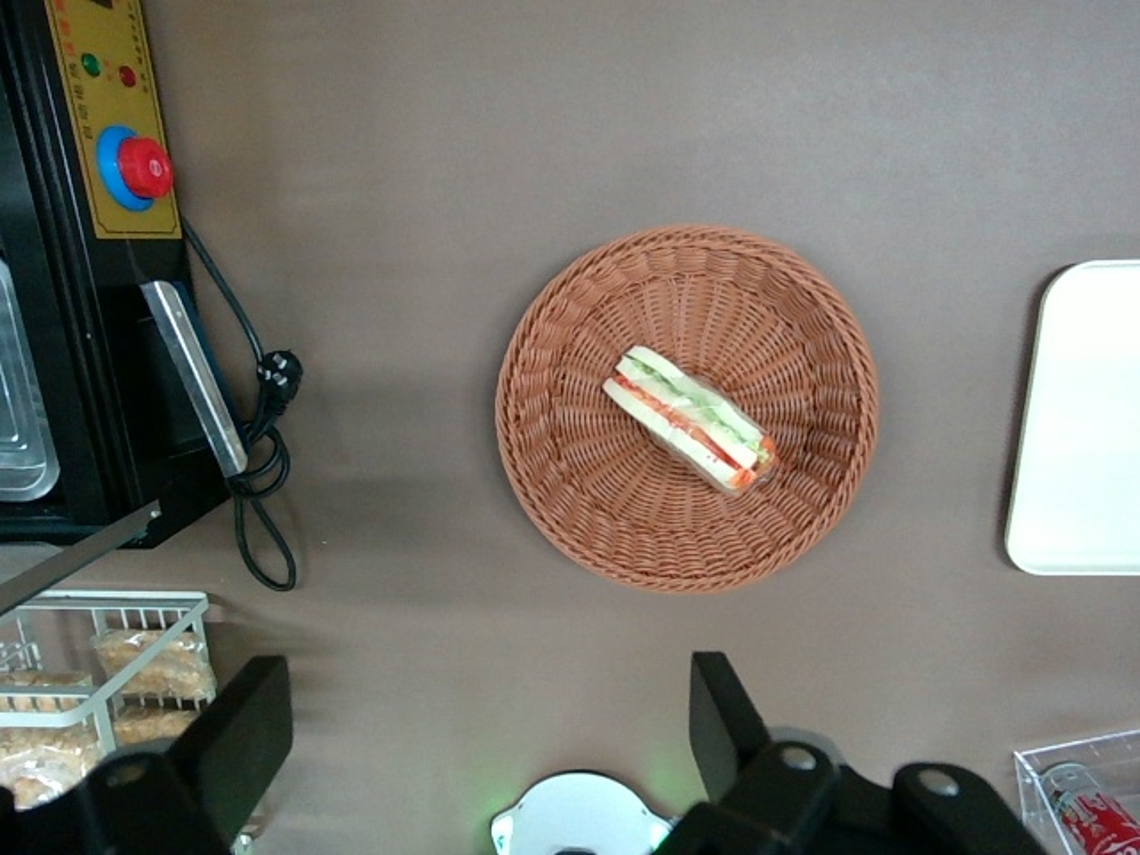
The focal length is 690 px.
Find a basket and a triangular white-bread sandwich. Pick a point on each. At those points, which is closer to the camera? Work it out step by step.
Basket: pixel (722, 301), depth ≈ 54.7 cm
Triangular white-bread sandwich: pixel (686, 414), depth ≈ 49.5 cm
Depths: 49.5 < 54.7
Closer to the camera: triangular white-bread sandwich
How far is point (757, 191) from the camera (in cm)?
53.4
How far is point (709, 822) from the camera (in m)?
0.085
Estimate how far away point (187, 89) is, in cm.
54.4
